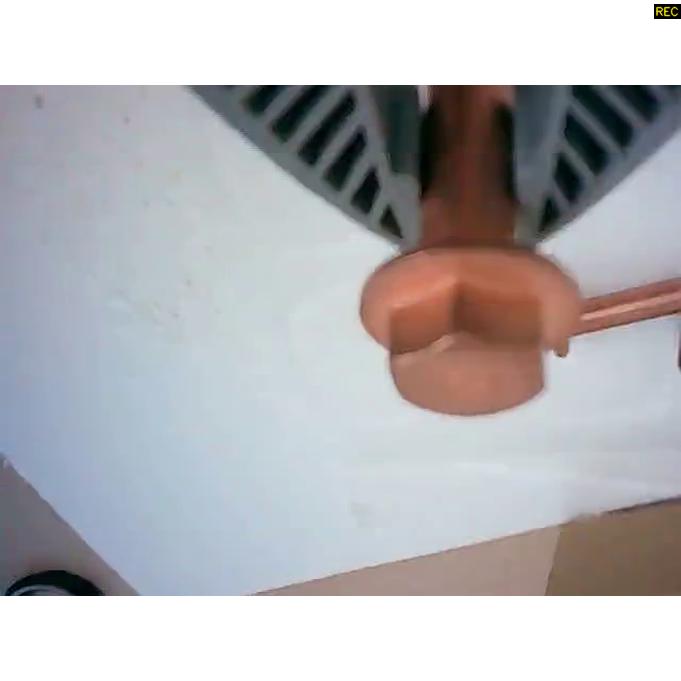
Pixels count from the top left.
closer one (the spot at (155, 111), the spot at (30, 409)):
The spot at (155, 111).
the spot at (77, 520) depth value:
0.353 m.
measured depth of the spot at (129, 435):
0.346 m.
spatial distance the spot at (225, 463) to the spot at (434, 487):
0.155 m.
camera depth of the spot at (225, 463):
0.353 m.
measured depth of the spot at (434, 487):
0.354 m.
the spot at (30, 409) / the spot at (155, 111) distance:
0.217 m.
